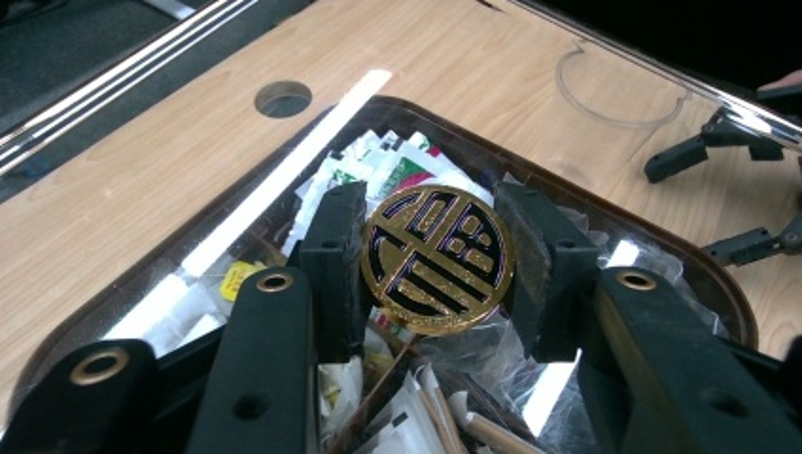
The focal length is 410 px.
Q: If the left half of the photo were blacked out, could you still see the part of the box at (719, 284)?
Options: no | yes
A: yes
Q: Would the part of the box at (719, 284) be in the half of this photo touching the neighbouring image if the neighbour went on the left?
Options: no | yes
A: no
